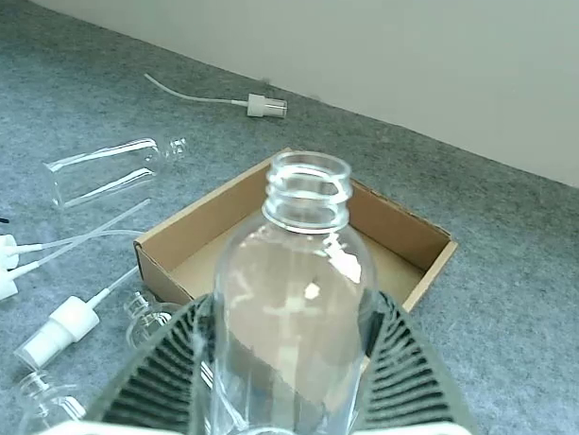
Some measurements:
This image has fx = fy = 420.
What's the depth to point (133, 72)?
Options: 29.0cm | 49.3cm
49.3cm
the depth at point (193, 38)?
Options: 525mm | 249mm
525mm
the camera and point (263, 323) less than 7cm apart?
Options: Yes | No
No
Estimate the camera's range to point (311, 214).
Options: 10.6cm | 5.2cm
10.6cm
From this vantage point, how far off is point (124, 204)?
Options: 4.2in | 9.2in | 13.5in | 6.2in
13.5in
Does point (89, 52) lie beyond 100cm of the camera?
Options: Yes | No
No
